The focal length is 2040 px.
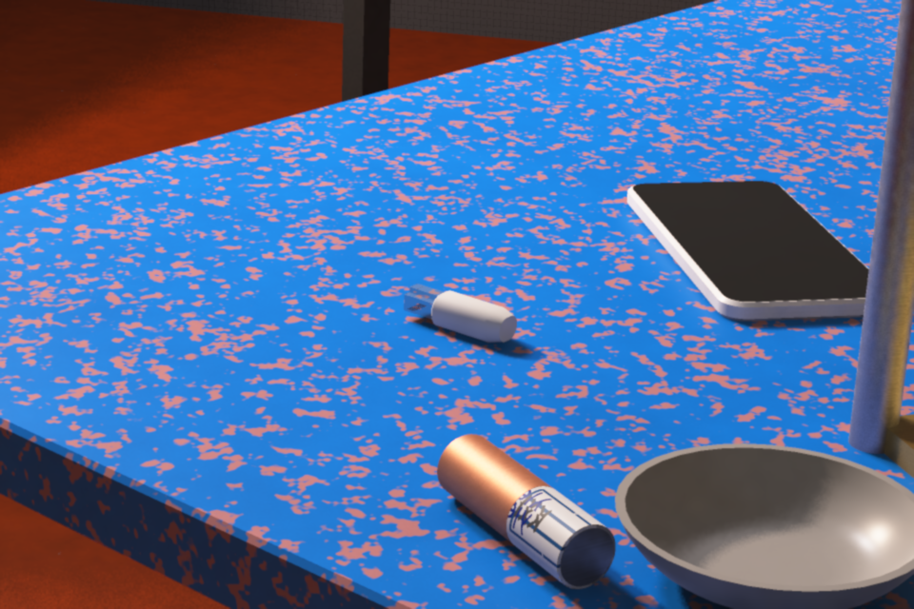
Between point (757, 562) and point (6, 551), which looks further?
point (6, 551)

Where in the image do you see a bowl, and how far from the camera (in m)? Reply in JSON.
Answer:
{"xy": [770, 525], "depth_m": 0.637}

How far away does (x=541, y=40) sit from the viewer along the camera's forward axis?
13.703 ft

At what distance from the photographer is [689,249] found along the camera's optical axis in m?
0.862

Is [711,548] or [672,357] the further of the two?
[672,357]

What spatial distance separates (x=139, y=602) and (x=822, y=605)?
1505 millimetres

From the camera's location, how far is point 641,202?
3.020ft

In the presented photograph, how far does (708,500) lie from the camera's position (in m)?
0.641

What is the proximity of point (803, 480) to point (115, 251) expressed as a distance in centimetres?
33.8

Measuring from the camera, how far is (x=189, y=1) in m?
4.310

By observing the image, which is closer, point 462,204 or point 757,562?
point 757,562

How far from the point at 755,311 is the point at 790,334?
0.018m

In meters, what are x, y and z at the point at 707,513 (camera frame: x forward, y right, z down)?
(0.638, 0.079, 0.065)

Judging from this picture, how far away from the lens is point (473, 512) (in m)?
0.638

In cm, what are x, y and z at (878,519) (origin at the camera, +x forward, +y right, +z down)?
(62.6, 12.9, 6.6)

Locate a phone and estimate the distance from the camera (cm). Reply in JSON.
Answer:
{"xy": [753, 249], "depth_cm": 86.5}

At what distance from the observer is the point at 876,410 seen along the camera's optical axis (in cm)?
69.4

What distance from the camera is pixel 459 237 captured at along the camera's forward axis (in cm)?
89.0

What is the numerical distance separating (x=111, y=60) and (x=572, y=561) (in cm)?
342.5
